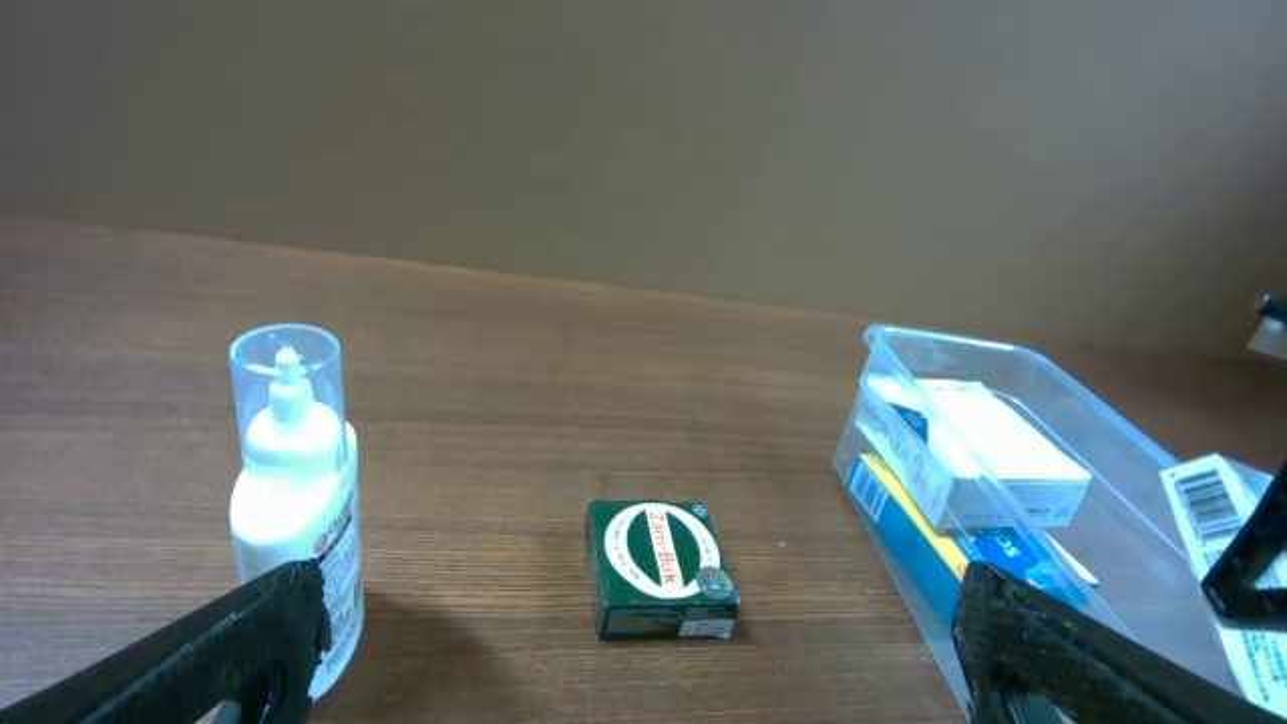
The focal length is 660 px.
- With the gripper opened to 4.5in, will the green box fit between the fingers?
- yep
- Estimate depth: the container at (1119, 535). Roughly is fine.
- 14in
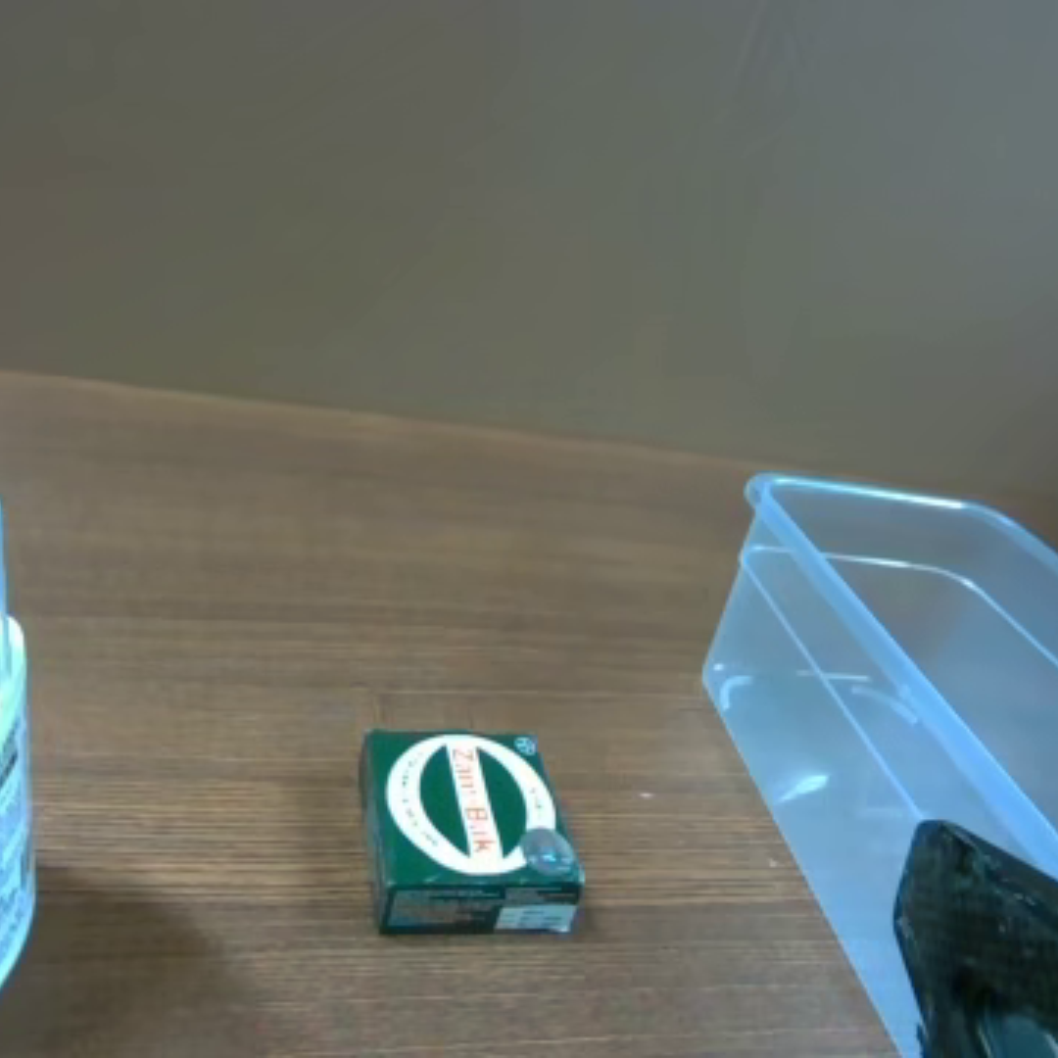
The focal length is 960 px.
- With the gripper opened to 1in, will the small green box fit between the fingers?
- nope
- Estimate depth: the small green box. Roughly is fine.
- 12in
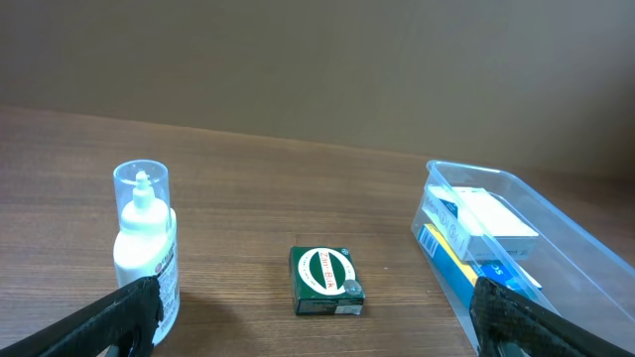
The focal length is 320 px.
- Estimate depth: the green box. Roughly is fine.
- 12in
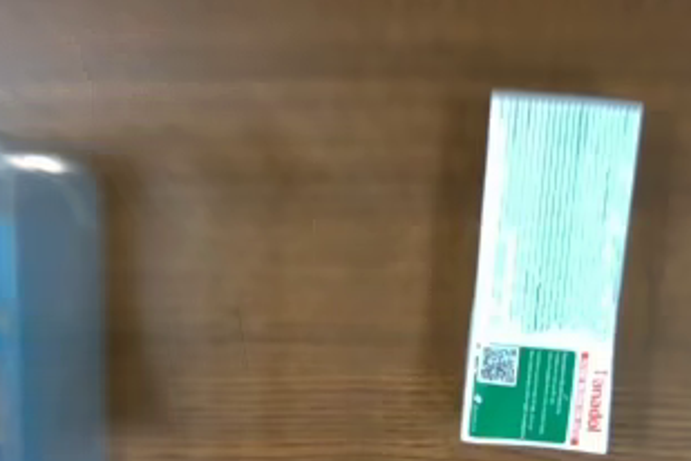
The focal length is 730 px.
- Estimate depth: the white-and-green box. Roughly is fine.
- 10in
